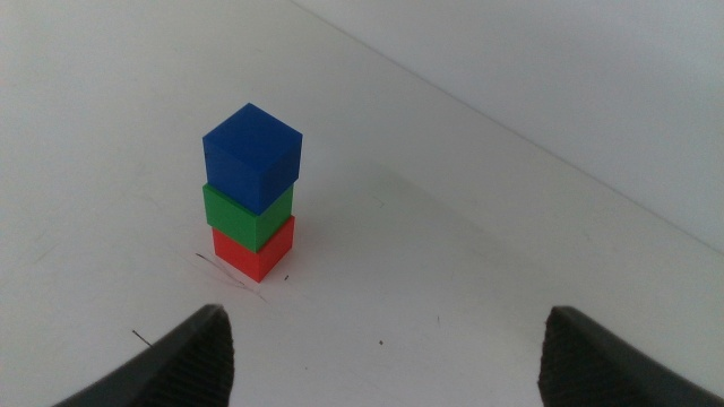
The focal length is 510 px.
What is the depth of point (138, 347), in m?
0.420
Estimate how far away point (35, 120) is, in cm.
53.2
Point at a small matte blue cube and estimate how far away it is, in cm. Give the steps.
Position in the image: (252, 146)
Edge pixels: (211, 131), (292, 183)
Apparent size = √((292 − 211)² + (183 − 131)²) = 96 px
Physical size ≈ 7.1 cm
Depth = focal length × physical size ÷ apparent size = 510 × 7.1 ÷ 96 = 37.7 cm
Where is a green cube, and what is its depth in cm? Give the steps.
Position in the image: (250, 227)
Edge pixels: (207, 217), (287, 218)
Apparent size = √((287 − 207)² + (218 − 217)²) = 80 px
Physical size ≈ 6.5 cm
Depth = focal length × physical size ÷ apparent size = 510 × 6.5 ÷ 80 = 41.4 cm
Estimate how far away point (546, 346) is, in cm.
11.7
